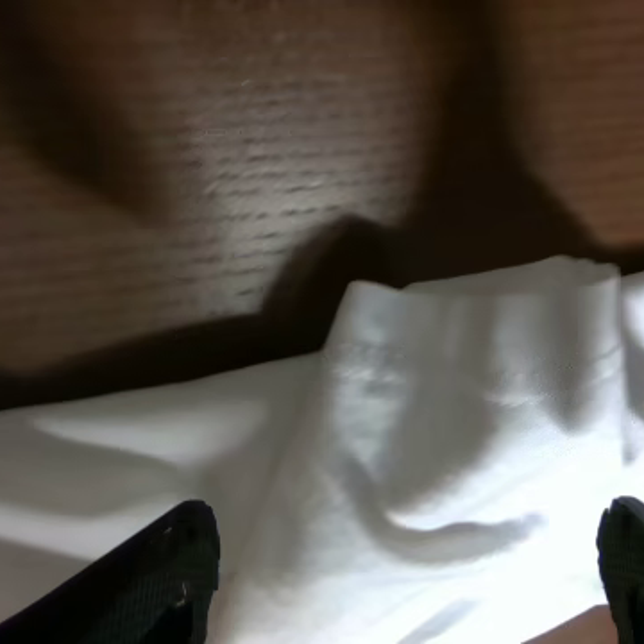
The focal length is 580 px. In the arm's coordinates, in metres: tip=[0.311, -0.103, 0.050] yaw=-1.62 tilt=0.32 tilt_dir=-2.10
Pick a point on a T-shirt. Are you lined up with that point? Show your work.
T-shirt: at (480, 394)
Going straight down, the gripper lands at: (357, 384)
Error right in the image ≈ 0.026 m
Error up in the image ≈ -0.006 m
Image right, in the arm's axes = (cos(yaw), sin(yaw)) = (cos(-1.62), sin(-1.62)) = (-0.049, -0.999)
Image up, in the arm's axes = (-sin(yaw), cos(yaw)) = (0.999, -0.049)
Move = error right × image right + error up × image up = 0.026 × (-0.049, -0.999) + (-0.006) × (0.999, -0.049) = (-0.007, -0.026) m
Goal = tip + move = (0.311, -0.103) + (-0.007, -0.026) = (0.304, -0.129) m
Length of the move = √((-0.007)² + (-0.026)²) = 0.027 m
Lined up (within 0.02 m)? 0.027 ≥ 0.02, so no
